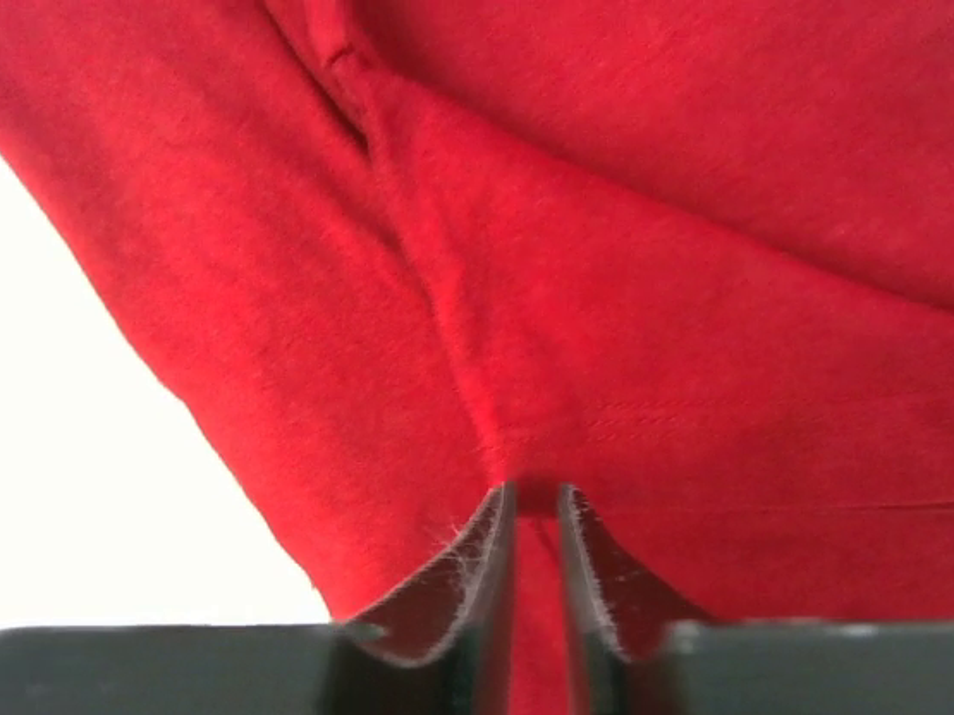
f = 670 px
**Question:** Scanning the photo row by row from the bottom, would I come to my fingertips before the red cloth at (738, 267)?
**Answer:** Yes.

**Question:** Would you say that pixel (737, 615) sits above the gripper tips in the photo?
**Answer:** No.

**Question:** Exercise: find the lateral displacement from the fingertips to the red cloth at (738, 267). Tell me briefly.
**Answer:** Around 4.5 cm to the right.

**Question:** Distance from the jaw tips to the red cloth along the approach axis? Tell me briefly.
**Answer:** Still 3.9 cm.

